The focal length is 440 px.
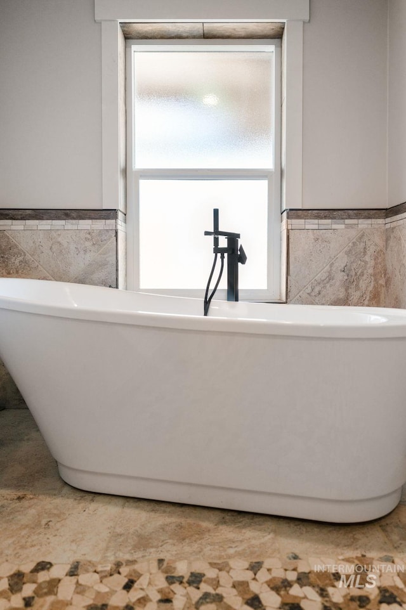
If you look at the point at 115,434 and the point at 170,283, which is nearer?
the point at 115,434

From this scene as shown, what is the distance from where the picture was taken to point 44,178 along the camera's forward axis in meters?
2.38

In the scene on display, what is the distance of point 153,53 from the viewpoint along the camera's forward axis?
2535 mm

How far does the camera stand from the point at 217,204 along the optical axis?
2.58 meters

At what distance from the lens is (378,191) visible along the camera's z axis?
93.0 inches

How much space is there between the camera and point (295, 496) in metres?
1.29

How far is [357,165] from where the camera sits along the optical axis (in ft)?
7.75

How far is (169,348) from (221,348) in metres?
0.15

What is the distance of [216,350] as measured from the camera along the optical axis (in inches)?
47.5

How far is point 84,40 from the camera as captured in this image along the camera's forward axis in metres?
2.35

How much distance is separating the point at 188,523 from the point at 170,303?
100 centimetres

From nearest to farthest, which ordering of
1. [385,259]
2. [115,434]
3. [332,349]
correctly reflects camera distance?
[332,349], [115,434], [385,259]

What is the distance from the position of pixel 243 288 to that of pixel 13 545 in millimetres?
1757

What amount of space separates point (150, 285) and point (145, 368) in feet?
4.53

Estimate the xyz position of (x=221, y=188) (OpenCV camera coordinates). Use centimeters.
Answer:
(10, -68, 257)

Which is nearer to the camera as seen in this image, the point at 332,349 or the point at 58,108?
the point at 332,349

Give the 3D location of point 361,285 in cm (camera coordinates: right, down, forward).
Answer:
(84, -11, 236)

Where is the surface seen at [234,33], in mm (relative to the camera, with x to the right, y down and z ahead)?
(174, -1503, 2453)

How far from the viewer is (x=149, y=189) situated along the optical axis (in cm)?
257

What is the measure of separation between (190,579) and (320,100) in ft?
7.45

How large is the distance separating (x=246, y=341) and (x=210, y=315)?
2.73 ft

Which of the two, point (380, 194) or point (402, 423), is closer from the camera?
point (402, 423)

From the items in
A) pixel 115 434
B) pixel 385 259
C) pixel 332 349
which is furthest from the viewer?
pixel 385 259
